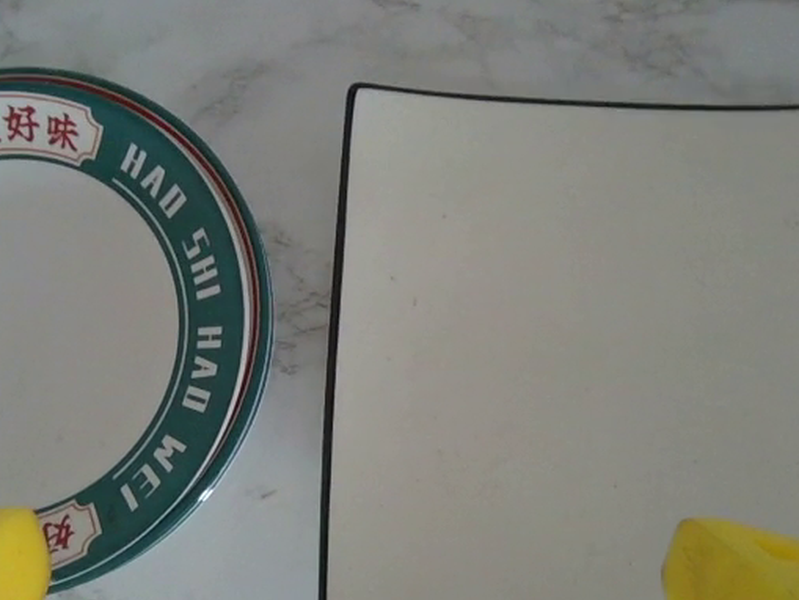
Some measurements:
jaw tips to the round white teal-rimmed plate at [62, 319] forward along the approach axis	5.4 inches
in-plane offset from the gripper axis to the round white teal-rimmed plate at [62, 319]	left by 4.4 inches and down by 1.1 inches
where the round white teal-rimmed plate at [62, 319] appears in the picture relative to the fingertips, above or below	above
